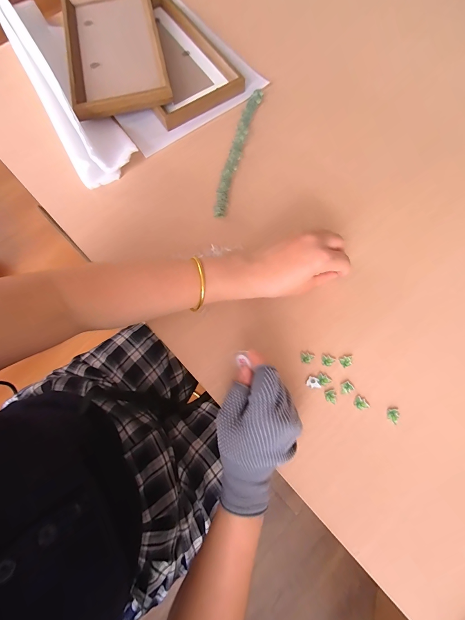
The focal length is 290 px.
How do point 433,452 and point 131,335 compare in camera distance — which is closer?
point 433,452

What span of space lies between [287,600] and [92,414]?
0.949m

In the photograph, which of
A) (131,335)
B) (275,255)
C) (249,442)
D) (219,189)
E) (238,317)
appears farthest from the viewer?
(131,335)

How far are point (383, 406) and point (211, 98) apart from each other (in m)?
0.505

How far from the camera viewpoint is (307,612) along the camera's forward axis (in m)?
0.873

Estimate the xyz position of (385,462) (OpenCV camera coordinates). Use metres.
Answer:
(0.174, 0.174, 0.337)

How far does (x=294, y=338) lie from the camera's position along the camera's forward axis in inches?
14.67

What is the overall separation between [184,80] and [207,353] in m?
0.477

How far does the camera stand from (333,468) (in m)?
0.337

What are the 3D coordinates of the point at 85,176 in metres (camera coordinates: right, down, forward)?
(-0.208, -0.189, 0.417)

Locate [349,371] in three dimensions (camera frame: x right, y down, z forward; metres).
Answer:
(0.142, 0.075, 0.360)

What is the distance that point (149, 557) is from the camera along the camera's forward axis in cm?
38.1

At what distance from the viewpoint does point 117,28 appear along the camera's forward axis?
51.8 centimetres

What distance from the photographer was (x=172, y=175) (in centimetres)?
44.3

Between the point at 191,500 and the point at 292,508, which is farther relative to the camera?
the point at 292,508

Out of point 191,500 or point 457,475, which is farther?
point 191,500

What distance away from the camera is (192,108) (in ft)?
1.509

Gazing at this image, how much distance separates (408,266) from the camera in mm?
397

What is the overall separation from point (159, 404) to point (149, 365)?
7.1 cm

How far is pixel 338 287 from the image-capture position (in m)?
0.388

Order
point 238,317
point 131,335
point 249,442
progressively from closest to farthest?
point 249,442 < point 238,317 < point 131,335

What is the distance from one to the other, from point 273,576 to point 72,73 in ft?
4.410

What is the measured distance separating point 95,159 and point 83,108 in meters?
0.097
